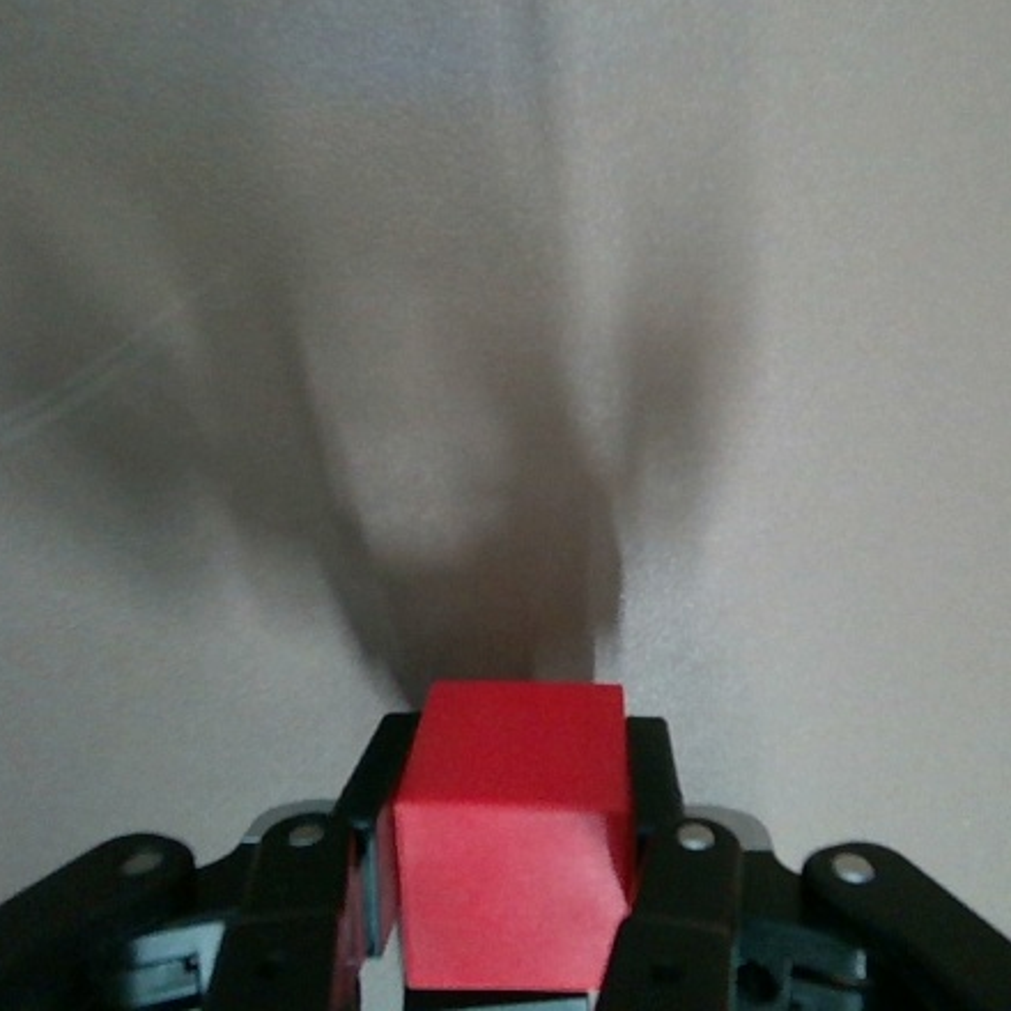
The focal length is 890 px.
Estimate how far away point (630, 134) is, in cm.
14.2
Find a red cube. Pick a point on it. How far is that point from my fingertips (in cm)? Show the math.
Where the fingertips would meet: pixel (523, 806), depth ≈ 16.4 cm
Red cube: pixel (513, 805), depth ≈ 12.4 cm
Forward = object depth - fingertip depth = 12.4 - 16.4 = -4.0 cm
Right of the fingertips ≈ 0.1 cm
Down from the fingertips ≈ -1.5 cm
Straight-line distance = sqrt(forward^2 + right^2 + down^2) = sqrt((-4.0)^2 + 0.1^2 + (-1.5)^2) = 4.3 cm
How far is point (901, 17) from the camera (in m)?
0.14
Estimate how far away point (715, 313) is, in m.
0.15
